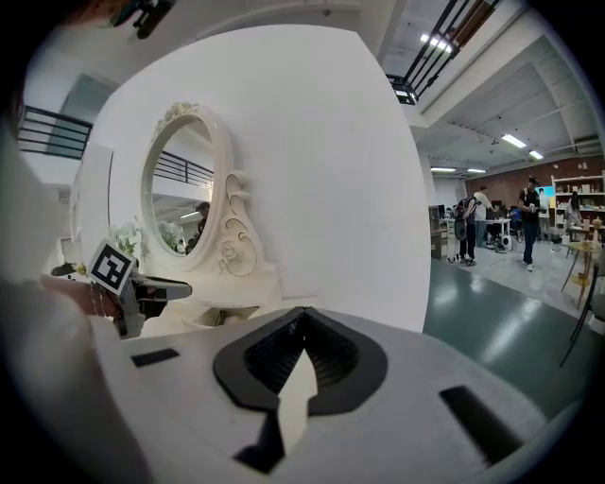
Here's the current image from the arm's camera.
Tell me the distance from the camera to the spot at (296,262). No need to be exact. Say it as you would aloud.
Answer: four hundred forty-four millimetres
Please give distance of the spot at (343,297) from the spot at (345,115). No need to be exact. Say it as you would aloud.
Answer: six hundred sixteen millimetres
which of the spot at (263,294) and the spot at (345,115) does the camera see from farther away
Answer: the spot at (345,115)
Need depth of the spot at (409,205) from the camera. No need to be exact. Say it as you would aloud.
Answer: four hundred three millimetres
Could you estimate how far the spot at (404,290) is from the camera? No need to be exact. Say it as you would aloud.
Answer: four hundred twenty-four millimetres
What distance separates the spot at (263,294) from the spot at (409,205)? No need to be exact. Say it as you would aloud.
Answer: five hundred twelve millimetres
